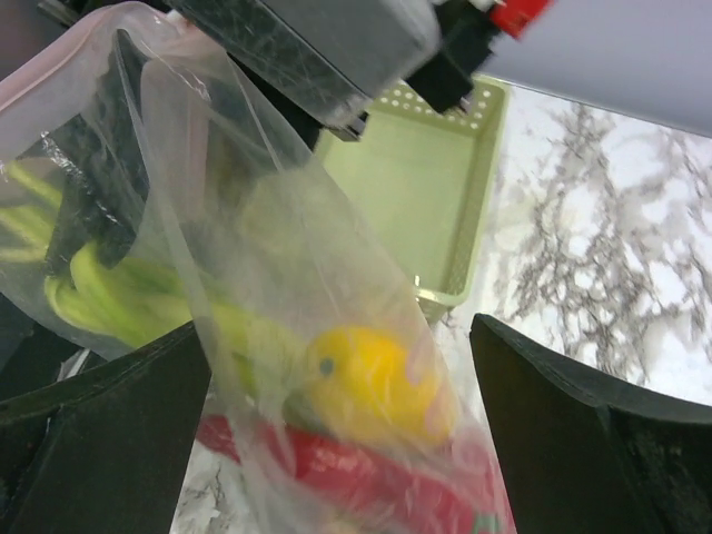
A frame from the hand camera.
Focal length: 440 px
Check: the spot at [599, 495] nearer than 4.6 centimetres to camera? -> No.
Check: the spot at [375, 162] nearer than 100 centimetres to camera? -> Yes.
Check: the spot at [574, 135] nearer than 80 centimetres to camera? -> Yes.
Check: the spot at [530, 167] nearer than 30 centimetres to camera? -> No.
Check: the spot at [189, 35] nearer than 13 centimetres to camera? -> Yes.
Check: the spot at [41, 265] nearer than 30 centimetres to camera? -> Yes.
